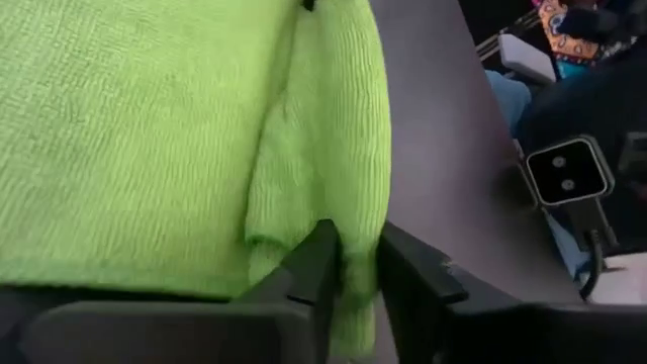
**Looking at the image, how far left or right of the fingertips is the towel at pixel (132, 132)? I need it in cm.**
6.7 left

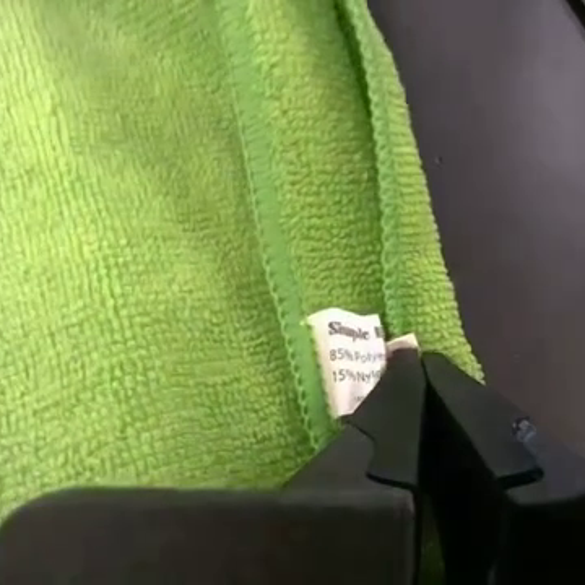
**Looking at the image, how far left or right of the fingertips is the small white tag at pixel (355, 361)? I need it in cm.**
1.3 left

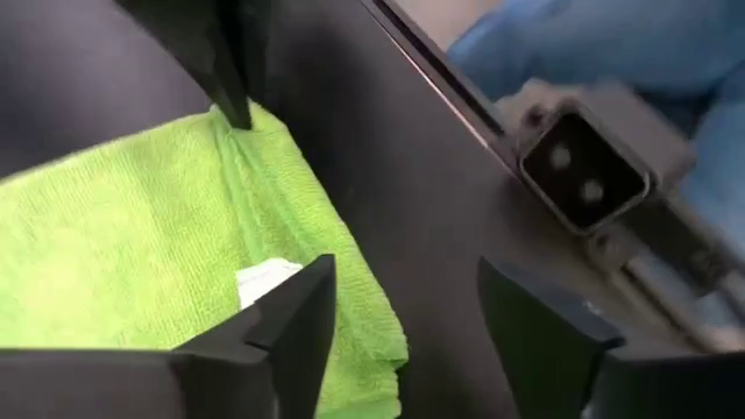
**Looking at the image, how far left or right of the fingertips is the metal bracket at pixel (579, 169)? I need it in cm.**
6.6 right

